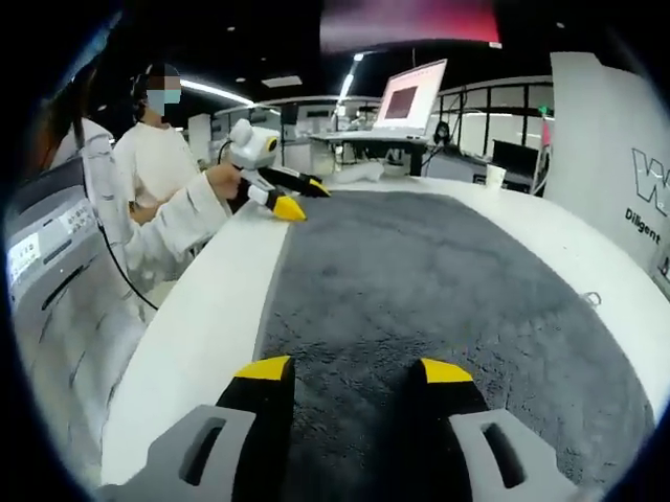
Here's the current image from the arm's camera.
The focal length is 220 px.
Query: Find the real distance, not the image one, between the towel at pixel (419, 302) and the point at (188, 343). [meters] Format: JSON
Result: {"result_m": 0.179}
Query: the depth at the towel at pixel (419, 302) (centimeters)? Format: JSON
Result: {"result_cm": 16.6}
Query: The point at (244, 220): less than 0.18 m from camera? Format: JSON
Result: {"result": false}
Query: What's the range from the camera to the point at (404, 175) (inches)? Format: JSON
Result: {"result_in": 25.9}
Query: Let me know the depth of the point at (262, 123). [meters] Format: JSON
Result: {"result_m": 5.183}
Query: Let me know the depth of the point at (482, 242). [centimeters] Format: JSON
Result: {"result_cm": 25.9}
